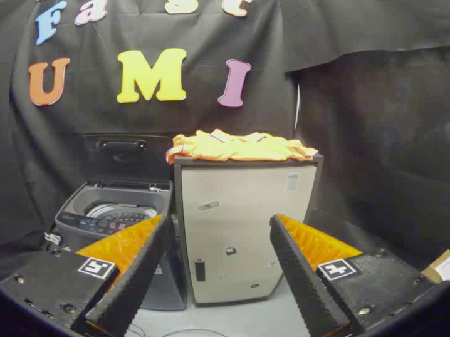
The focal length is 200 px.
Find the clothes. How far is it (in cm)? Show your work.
Position in the image: (240, 146)
Endpoints: (172, 146), (304, 144)
Size in pixels = √((304 - 172)² + (146 - 144)²) = 132 px
True size ≈ 37.5 cm
Depth = focal length × true size / size in pixels = 200 × 37.5 / 132 = 56.8 cm
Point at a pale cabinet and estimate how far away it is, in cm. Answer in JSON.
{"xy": [243, 231], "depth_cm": 51.3}
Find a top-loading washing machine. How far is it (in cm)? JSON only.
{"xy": [111, 212], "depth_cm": 64.5}
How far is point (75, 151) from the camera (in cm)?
91.5
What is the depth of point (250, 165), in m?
0.466
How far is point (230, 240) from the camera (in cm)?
51.5
